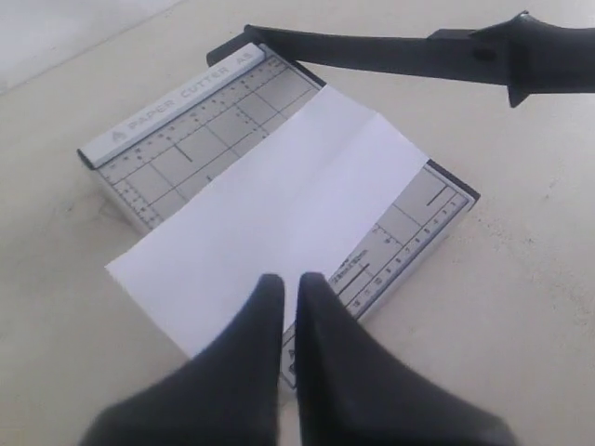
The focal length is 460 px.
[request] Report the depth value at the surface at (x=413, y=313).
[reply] 28.5cm
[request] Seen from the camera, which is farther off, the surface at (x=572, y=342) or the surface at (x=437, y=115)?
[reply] The surface at (x=437, y=115)
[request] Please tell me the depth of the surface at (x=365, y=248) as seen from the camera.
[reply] 27.9cm
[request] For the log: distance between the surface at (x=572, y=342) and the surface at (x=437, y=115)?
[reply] 18.4cm
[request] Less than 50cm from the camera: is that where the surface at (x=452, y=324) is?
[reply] Yes
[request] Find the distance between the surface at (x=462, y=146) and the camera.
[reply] 34.9cm
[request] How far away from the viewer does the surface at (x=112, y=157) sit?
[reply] 32.5cm
